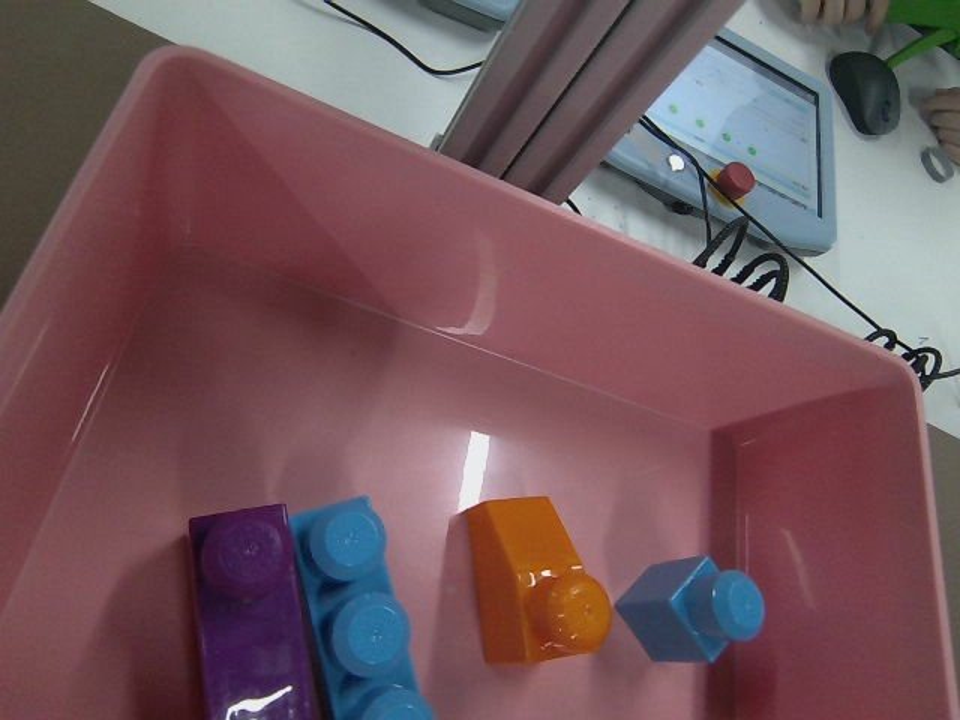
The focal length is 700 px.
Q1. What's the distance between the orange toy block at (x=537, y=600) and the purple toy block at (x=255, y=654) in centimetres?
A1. About 10 cm.

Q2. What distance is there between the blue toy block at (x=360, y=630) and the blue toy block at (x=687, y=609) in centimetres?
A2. About 13 cm.

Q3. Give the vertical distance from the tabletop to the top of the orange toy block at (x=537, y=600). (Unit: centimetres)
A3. About 17 cm.

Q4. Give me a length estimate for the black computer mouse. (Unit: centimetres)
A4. About 10 cm.

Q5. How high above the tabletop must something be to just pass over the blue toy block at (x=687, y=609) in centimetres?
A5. About 17 cm.

